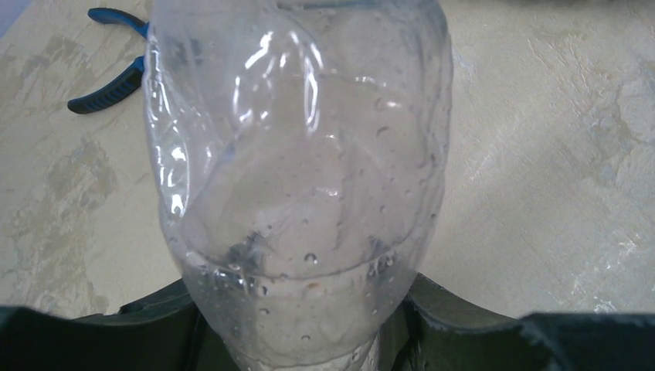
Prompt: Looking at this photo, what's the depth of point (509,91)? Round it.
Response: about 0.25 meters

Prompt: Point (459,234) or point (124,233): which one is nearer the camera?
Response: point (459,234)

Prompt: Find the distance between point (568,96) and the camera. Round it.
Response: about 0.23 meters

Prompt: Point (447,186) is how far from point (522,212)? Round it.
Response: about 0.05 meters

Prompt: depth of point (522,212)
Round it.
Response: about 0.23 meters

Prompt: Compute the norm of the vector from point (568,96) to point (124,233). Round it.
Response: about 0.39 meters

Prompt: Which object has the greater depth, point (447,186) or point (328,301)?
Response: point (447,186)

